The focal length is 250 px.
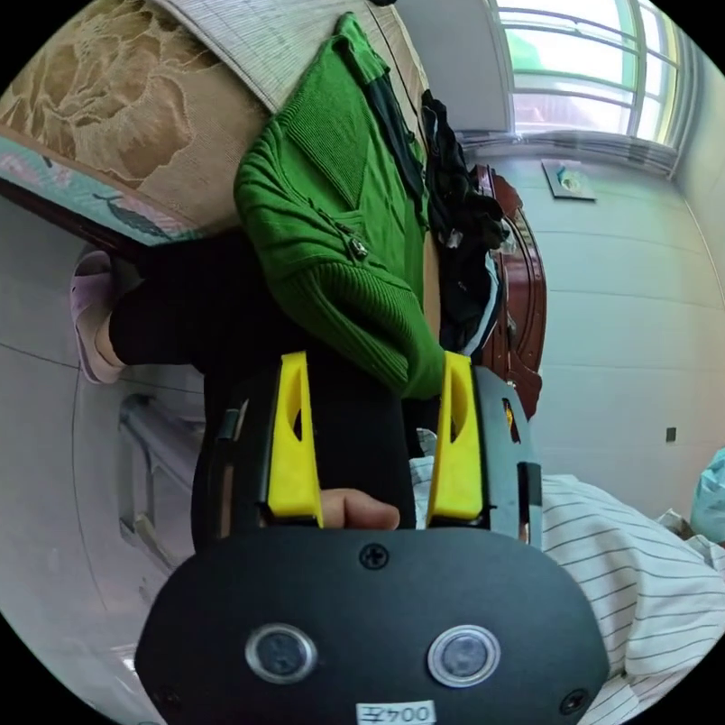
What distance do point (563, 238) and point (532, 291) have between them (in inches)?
37.48

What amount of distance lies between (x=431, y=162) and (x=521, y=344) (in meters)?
1.78

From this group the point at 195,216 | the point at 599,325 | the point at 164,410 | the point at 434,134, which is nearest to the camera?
the point at 195,216

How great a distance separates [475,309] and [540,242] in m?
1.92

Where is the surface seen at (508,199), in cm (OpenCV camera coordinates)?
(174.6, -198.1, 238.8)

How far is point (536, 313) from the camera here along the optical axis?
210.2 centimetres

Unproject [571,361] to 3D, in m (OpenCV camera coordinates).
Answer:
(2.061, -0.010, 1.993)

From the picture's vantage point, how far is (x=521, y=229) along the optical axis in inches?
89.60

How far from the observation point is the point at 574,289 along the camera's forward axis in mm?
2051

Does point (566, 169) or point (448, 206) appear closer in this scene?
point (448, 206)

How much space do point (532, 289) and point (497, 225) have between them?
1.43m

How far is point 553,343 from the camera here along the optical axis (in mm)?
2108

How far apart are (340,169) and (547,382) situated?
2.60 metres

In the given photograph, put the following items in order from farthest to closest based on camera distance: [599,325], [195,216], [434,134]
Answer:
[599,325] → [434,134] → [195,216]

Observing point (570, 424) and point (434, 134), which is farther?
point (570, 424)

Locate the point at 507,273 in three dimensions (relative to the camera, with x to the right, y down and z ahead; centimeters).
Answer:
(145.9, -90.2, 222.4)

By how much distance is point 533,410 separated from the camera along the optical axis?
199.3cm

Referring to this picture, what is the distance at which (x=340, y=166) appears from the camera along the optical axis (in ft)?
1.10

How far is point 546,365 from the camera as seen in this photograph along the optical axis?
2.11m

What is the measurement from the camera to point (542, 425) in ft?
6.69

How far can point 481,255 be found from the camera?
4.546 feet

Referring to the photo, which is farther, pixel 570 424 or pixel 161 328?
pixel 570 424

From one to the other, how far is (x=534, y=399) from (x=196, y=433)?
8.147 feet
